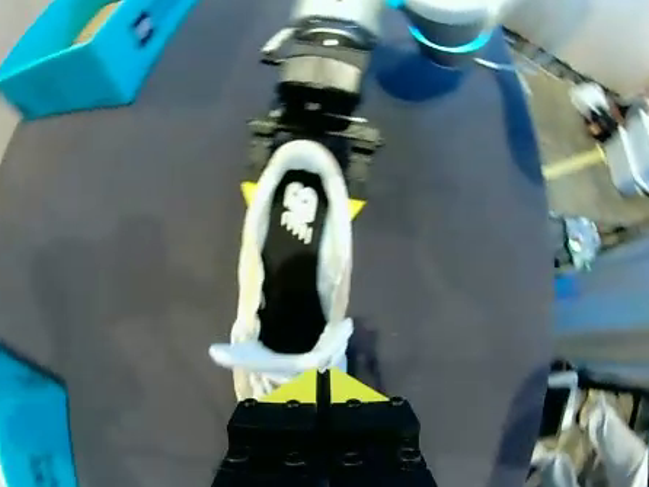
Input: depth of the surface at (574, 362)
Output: Close to 54.4 centimeters.
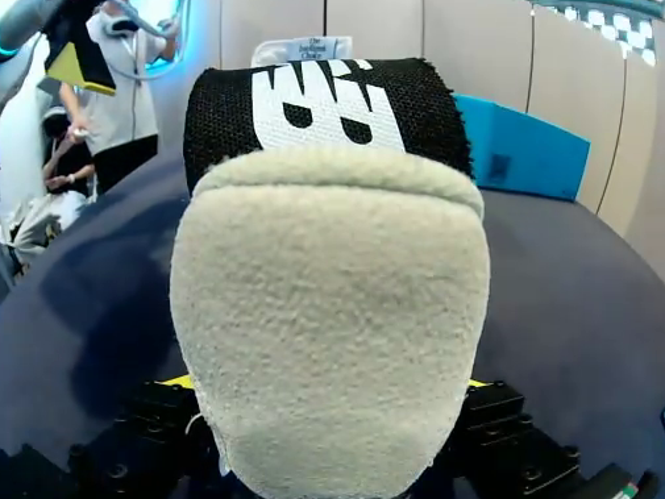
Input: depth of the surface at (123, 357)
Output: Close to 12.8 centimeters.
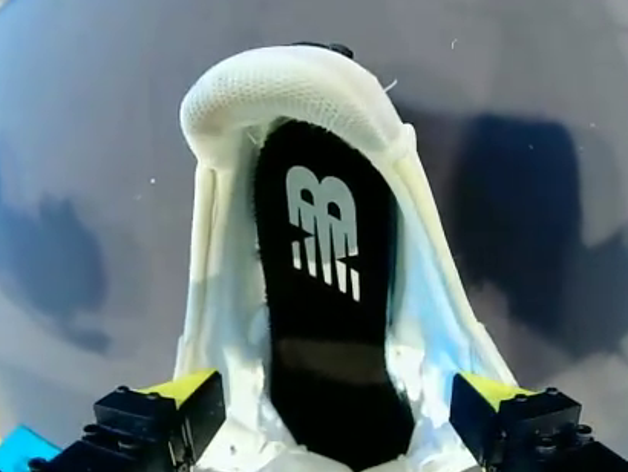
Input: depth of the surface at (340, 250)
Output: Close to 13.6 centimeters.
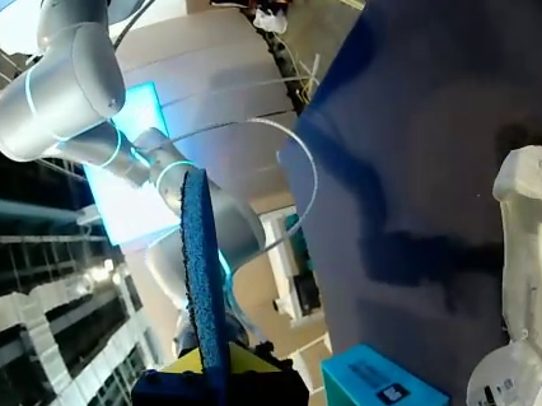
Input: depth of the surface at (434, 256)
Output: Close to 36.2 centimeters.
